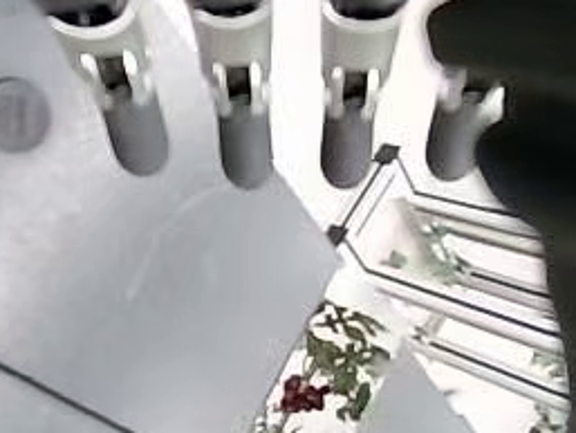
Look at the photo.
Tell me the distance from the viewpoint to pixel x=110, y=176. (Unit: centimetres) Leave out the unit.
37
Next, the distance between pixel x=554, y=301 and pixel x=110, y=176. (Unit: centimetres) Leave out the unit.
32
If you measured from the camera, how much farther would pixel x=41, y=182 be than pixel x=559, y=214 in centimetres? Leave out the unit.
28
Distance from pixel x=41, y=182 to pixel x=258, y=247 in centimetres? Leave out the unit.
14
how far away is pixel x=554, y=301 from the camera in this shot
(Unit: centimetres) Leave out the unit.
7
